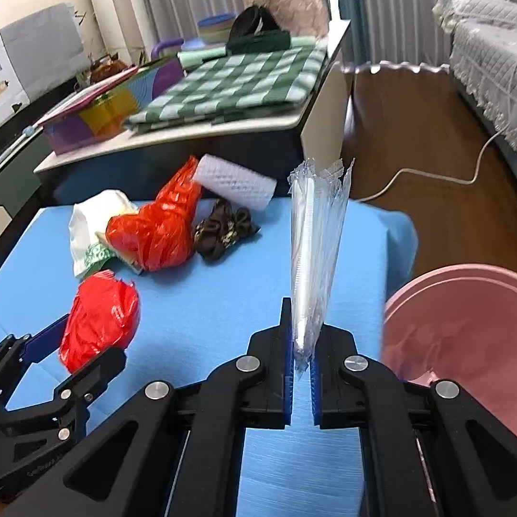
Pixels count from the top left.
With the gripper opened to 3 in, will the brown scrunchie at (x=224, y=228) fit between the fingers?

Yes

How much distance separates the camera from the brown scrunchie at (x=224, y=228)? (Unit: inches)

Approximately 11.7 in

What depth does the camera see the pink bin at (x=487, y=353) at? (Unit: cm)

Approximately 33.1 cm

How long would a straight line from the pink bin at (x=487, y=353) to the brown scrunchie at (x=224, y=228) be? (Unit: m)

Approximately 0.387 m

